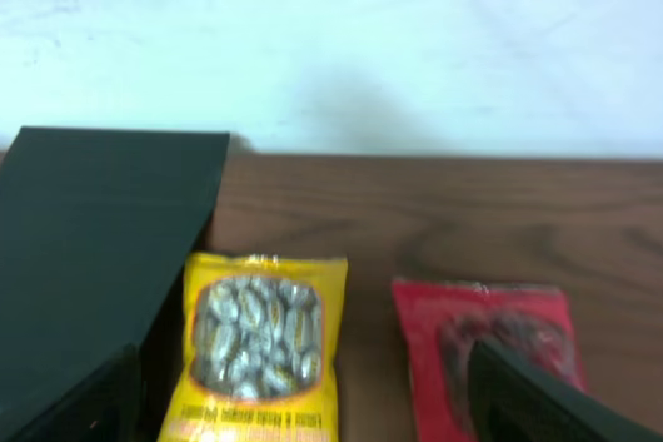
**Question:** Which way should the candy bag at pixel <449, 313> slide to get closer to the centre of the photo, right or left?
**Answer:** left

**Question:** Of left or right, which half of the picture lacks the part of the candy bag at pixel <449, 313>?
**Answer:** left

